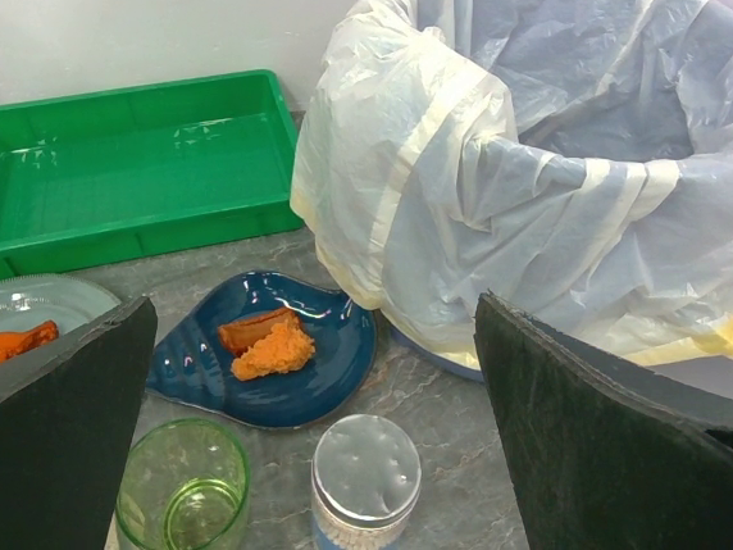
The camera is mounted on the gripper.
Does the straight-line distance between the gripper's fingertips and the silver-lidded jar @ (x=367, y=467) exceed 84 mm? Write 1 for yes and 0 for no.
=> 1
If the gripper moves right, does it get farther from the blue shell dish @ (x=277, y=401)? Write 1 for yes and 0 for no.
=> 1
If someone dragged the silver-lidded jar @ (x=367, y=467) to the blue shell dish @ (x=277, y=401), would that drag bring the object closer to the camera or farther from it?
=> farther
